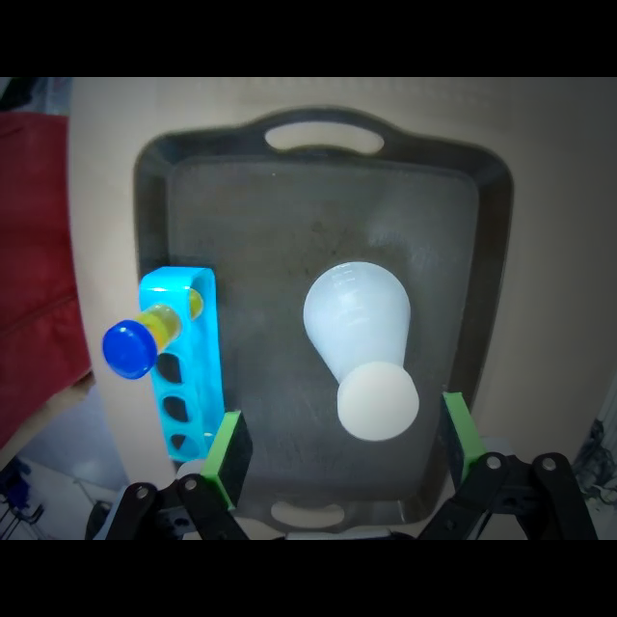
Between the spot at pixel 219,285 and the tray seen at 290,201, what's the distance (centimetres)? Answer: 8.9 centimetres
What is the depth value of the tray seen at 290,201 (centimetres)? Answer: 25.6 centimetres
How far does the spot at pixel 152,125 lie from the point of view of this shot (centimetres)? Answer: 23.9 centimetres
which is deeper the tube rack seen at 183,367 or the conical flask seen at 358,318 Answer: the tube rack
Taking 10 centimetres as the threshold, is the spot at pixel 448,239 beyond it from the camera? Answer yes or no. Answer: yes
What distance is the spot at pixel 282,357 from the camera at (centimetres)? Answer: 30.2 centimetres
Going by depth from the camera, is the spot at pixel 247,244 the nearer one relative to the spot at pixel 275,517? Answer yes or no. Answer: yes
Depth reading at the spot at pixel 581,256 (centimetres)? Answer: 26.0 centimetres
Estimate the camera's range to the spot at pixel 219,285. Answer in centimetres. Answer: 28.1 centimetres
